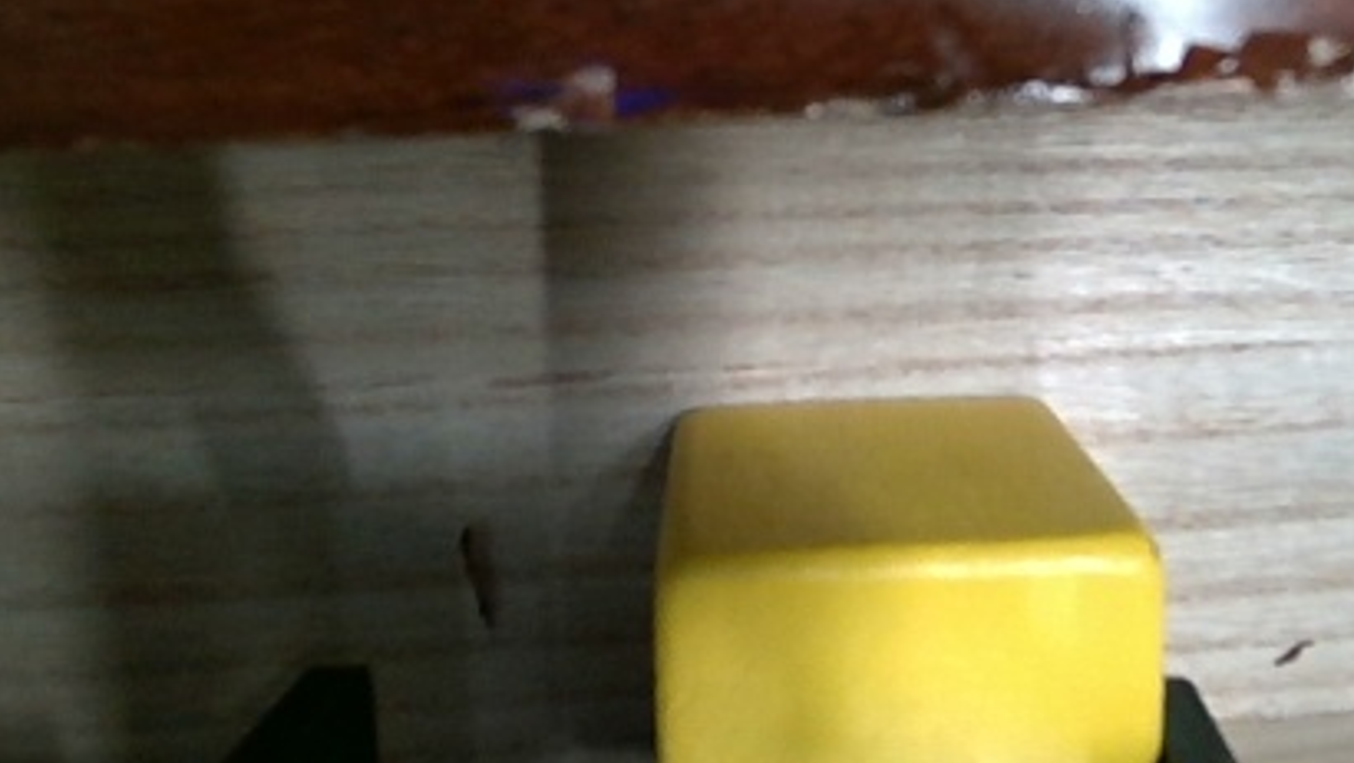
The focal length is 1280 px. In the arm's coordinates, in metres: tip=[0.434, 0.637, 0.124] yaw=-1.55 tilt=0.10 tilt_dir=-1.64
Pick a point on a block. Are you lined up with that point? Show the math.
Block: pixel (906, 698)
Going straight down, the gripper lands at: (763, 708)
Error right in the image: about 0.012 m
Error up in the image: about 0.020 m
Image right, in the arm's axes = (cos(yaw), sin(yaw)) = (cos(-1.55), sin(-1.55)) = (0.021, -1.000)
Image up, in the arm's axes = (-sin(yaw), cos(yaw)) = (1.000, 0.021)
Move = error right * image right + error up * image up = 0.012 * (0.021, -1.000) + 0.020 * (1.000, 0.021) = (0.020, -0.012) m
Target = tip + move = (0.434, 0.637) + (0.020, -0.012) = (0.454, 0.625) m
Distance to move = sqrt(0.020^2 + (-0.012)^2) = 0.023 m
Lined up (within 0.02 m)? 0.023 >= 0.02, so no
